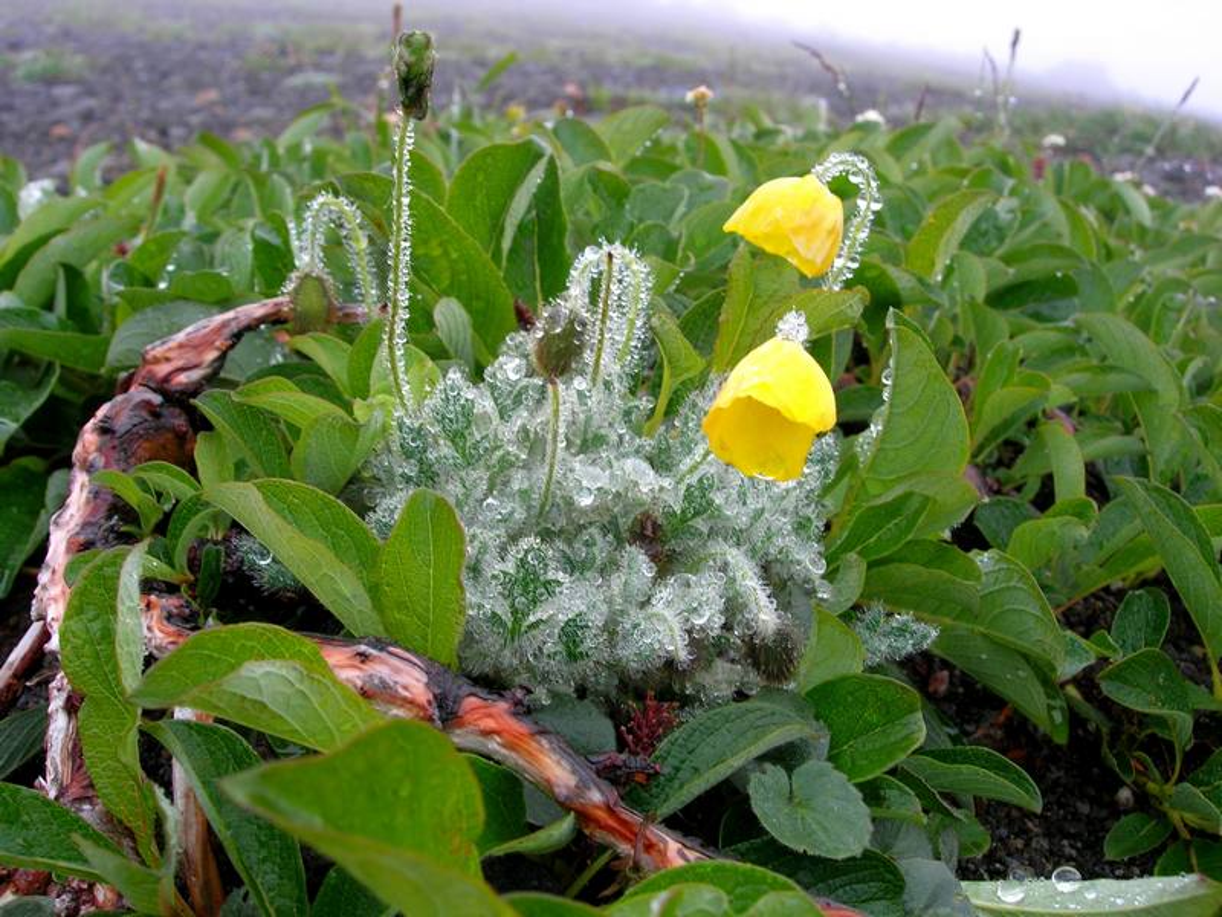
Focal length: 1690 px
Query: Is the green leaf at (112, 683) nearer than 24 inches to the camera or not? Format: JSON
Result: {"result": true}
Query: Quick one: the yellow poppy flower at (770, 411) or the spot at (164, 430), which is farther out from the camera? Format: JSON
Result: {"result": "spot at (164, 430)"}
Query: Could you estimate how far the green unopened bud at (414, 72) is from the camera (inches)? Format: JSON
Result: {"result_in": 11.6}
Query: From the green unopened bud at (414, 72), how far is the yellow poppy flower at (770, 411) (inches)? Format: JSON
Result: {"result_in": 3.5}
